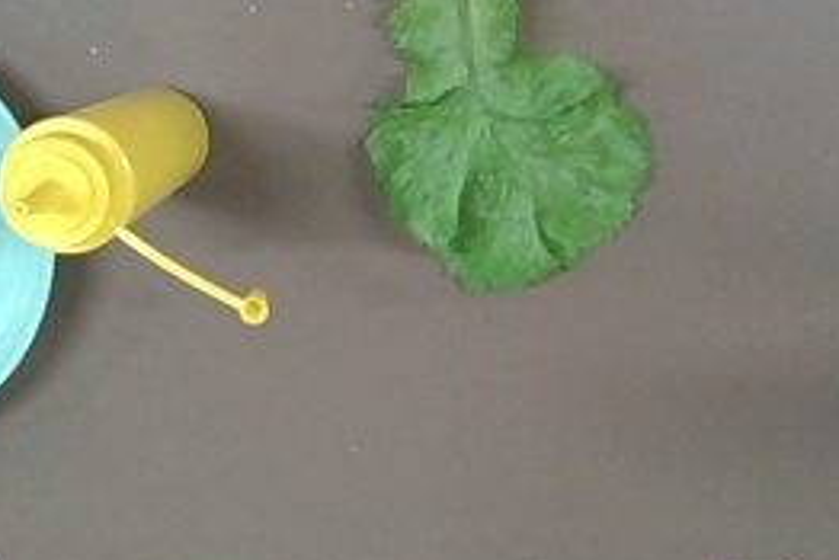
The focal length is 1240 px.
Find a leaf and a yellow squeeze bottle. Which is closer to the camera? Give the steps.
Leaf: pixel (513, 161), depth ~ 55.5 cm
Yellow squeeze bottle: pixel (94, 168), depth ~ 41.4 cm
Compare the depths: 41.4 < 55.5
Closer to the camera: yellow squeeze bottle
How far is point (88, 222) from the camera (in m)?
0.414
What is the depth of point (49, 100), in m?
0.560
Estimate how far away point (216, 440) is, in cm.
58.5
